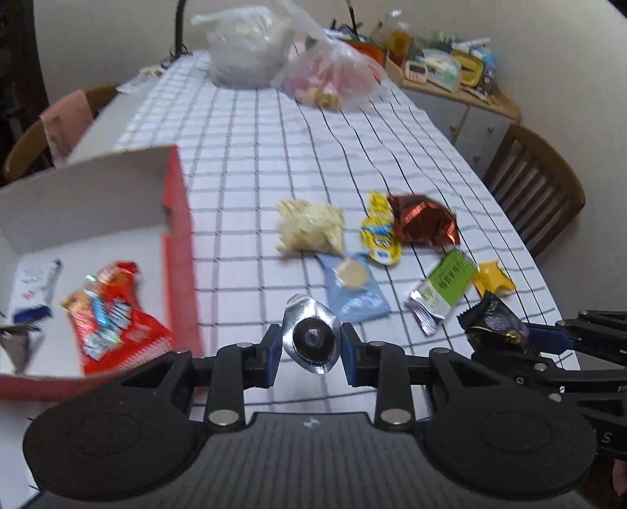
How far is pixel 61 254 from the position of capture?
0.884ft

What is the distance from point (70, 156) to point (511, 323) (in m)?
0.668

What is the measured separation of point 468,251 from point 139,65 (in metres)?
1.121

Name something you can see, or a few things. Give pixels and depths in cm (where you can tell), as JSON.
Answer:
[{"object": "silver foil candy", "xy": [312, 339], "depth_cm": 14.9}, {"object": "small yellow wedge", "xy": [494, 278], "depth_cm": 31.2}, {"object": "white-and-blue packet", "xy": [35, 286]}, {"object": "light blue biscuit pack", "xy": [355, 292], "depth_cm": 28.8}, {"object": "green bar", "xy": [445, 290], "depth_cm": 29.4}, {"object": "yellow sachet", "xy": [380, 235], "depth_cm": 34.1}]

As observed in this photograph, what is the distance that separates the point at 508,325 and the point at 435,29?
1213 mm

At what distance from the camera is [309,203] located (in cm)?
30.7

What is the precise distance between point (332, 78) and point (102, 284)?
539mm

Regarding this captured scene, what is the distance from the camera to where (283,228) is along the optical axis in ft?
0.986

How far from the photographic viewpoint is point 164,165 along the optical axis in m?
0.258

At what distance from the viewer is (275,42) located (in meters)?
0.519

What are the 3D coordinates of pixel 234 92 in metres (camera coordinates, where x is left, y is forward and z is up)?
(0.170, 0.571, 0.381)

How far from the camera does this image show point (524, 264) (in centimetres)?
36.6

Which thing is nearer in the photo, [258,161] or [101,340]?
[101,340]

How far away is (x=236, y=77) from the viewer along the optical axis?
566 millimetres

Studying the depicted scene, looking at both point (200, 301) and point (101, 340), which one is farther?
point (200, 301)

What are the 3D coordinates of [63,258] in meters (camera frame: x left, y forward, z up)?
(0.306, 0.267, 0.003)

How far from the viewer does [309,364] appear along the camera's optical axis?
0.479 feet

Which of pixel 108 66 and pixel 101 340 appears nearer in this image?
pixel 101 340
